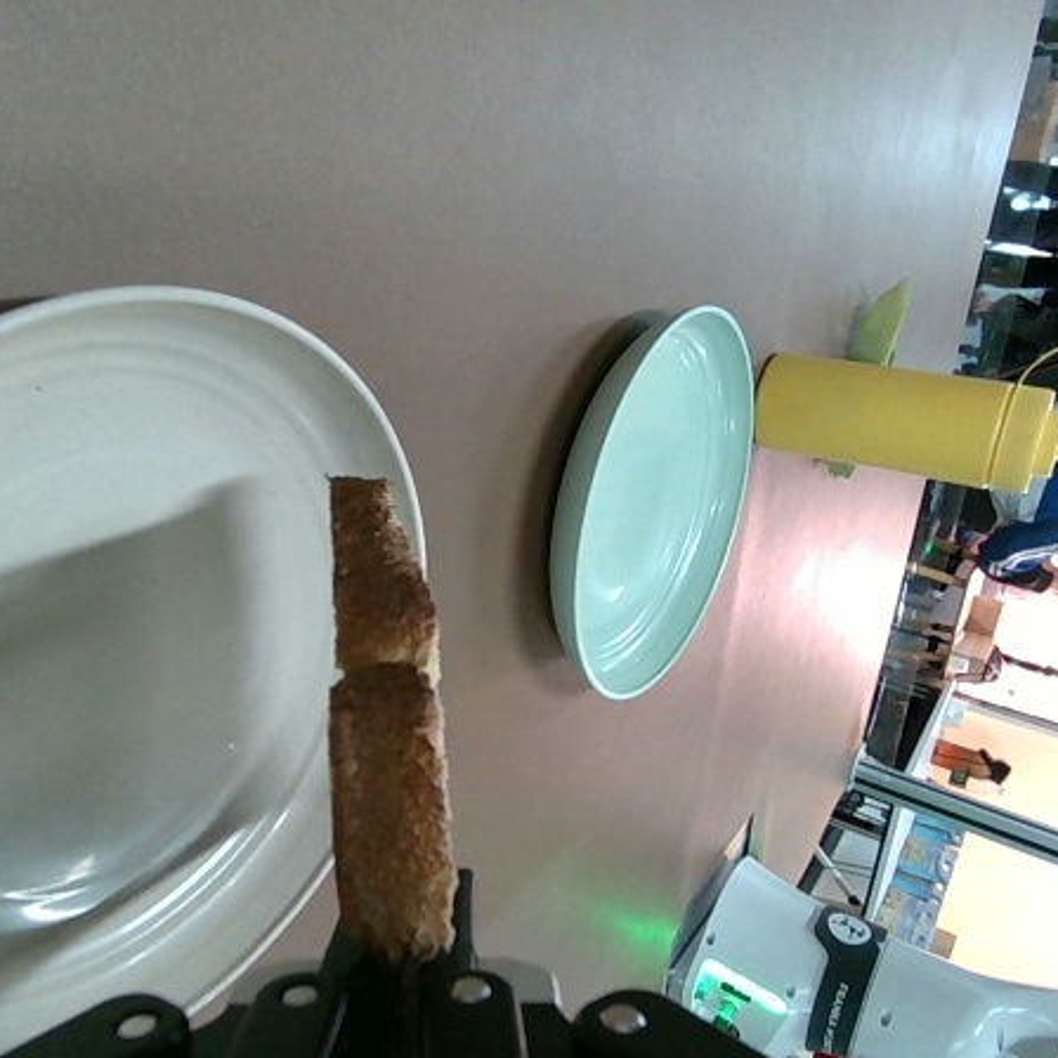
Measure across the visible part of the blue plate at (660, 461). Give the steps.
Real span ~ 19.8 cm
Edges: (602, 693), (698, 308)
Span in pixels = sqrt((698 - 602)**2 + (693 - 308)**2) = 397 px
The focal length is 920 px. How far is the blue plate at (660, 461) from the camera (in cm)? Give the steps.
Distance = focal length * real span / span in pixels = 920 * 19.8 / 397 = 45.9 cm
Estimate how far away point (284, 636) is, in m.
0.280
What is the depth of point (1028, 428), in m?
0.529
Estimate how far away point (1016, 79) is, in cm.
111.8
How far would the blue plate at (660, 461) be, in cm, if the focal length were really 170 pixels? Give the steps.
Distance = focal length * real span / span in pixels = 170 * 19.8 / 397 = 8.5 cm
